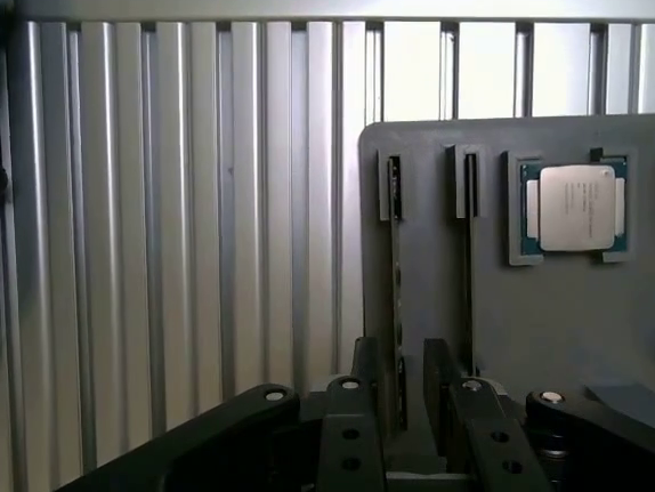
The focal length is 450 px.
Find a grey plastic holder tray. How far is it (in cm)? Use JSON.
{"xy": [572, 321], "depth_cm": 23.8}
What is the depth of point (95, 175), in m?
0.247
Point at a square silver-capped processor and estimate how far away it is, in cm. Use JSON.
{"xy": [576, 192], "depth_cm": 22.0}
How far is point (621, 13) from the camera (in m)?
0.238
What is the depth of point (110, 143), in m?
0.246
